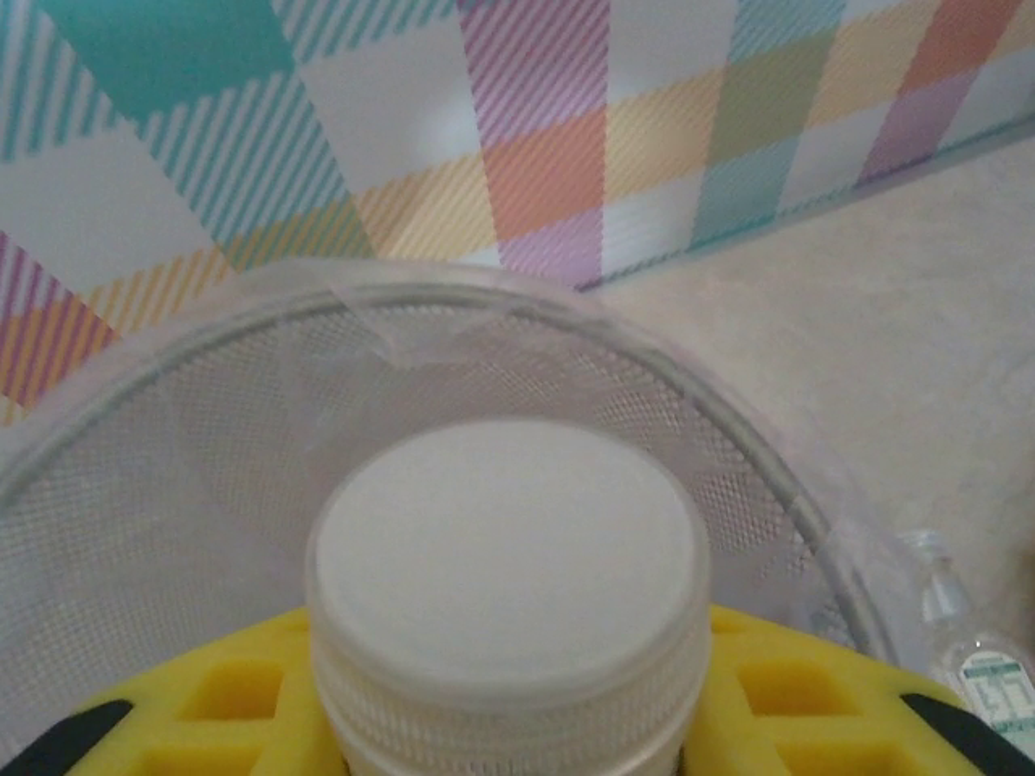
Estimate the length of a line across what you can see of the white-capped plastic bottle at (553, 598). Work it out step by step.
True size ~ 3.7 cm
Edge pixels: (308, 598), (709, 598)
Size in pixels = 709 - 308 = 401 px
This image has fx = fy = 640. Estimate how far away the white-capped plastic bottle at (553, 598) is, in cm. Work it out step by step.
Distance = focal length * true size / size in pixels = 640 * 3.7 / 401 = 5.9 cm
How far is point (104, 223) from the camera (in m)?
0.35
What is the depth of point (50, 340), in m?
0.40
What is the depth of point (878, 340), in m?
0.49
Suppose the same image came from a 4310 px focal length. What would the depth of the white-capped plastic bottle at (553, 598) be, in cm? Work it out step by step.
Distance = focal length * true size / size in pixels = 4310 * 3.7 / 401 = 39.8 cm
